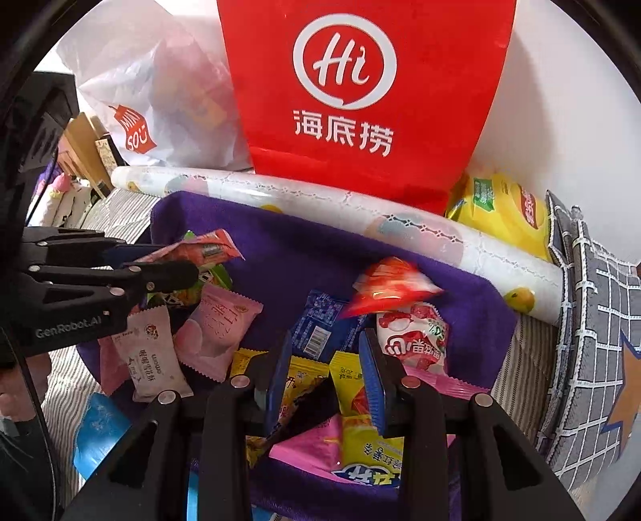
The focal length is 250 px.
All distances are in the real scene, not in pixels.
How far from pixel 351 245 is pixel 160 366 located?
0.175 metres

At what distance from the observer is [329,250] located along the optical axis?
20.7 cm

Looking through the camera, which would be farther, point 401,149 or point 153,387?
point 401,149

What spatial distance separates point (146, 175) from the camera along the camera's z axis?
0.820 ft

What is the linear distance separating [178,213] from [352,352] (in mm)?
226

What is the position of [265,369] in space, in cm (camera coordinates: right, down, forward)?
(-2.2, 3.6, 8.4)

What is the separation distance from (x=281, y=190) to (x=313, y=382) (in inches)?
6.27

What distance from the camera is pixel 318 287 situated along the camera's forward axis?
7.96 inches

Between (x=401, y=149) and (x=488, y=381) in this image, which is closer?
(x=488, y=381)

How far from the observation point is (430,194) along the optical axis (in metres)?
0.201

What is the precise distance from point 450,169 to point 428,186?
27 millimetres

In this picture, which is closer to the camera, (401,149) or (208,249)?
(208,249)

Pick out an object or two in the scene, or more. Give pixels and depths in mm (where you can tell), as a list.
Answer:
- grey checked pillow (593,321)
- white-and-red packet (417,341): 162 mm
- blue packet (321,325): 173 mm
- red snack packet (391,287): 172 mm
- yellow chip bag (505,213): 202 mm

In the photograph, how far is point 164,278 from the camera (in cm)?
11.9

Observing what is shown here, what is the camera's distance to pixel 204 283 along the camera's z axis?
184mm

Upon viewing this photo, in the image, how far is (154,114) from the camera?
18.5cm

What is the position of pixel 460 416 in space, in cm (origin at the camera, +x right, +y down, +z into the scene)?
(4.5, 4.8, 6.3)

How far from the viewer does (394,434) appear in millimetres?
65
